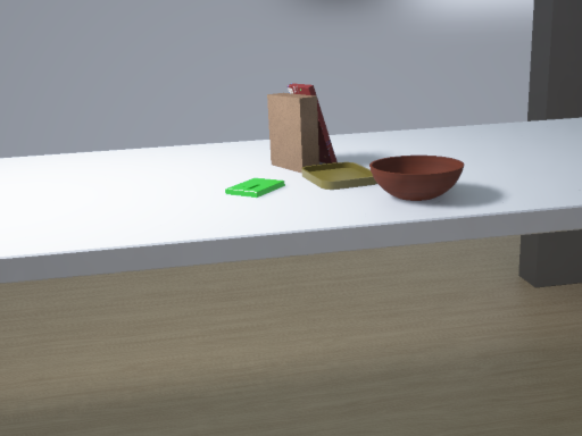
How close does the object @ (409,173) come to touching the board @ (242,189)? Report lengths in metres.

About 0.133 m.

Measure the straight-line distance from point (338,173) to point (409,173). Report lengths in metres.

About 0.129 m.

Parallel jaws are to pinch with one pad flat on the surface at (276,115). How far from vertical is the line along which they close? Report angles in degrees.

About 90 degrees.

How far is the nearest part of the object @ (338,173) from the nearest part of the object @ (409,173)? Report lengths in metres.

About 0.030 m.

